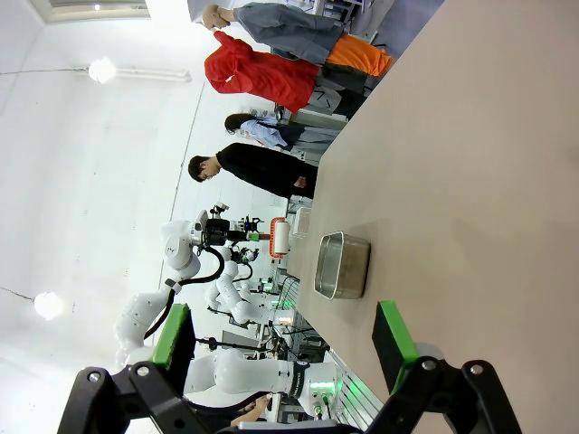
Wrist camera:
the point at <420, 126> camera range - 18.0 inches
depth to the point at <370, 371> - 18.4 inches
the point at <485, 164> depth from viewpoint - 11.5 inches
